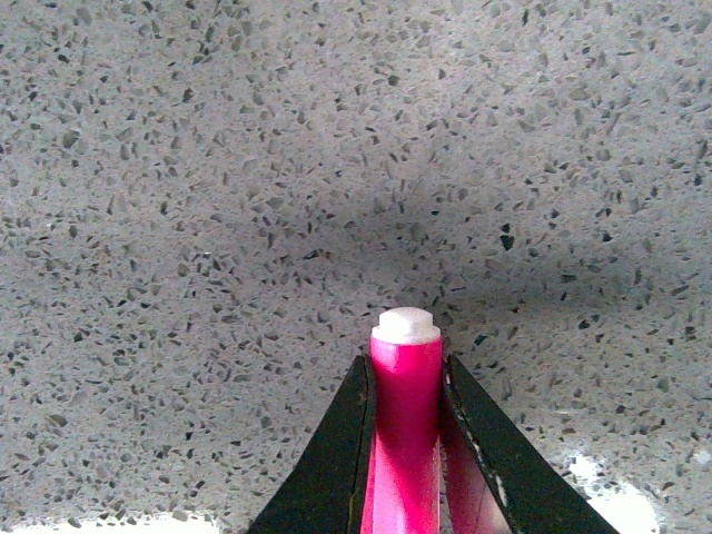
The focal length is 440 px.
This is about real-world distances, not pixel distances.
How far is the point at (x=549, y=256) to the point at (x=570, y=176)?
18 millimeters
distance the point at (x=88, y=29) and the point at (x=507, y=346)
123 millimeters
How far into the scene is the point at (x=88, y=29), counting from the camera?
103 millimeters
